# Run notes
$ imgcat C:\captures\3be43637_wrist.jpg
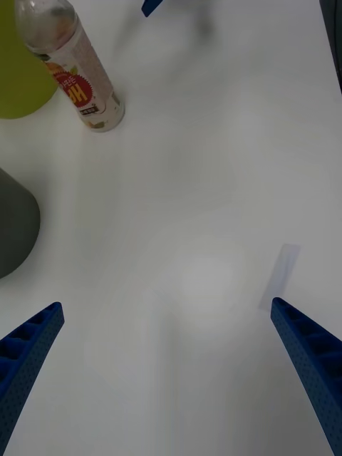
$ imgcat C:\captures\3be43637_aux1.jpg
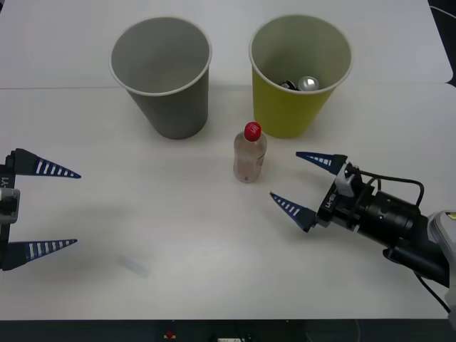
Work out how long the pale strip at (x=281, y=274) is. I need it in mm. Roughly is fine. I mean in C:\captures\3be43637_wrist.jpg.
Approx. 83 mm
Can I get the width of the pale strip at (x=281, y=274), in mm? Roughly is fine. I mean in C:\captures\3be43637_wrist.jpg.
Approx. 18 mm
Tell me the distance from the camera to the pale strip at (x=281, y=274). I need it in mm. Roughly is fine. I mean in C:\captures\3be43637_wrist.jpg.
Approx. 317 mm
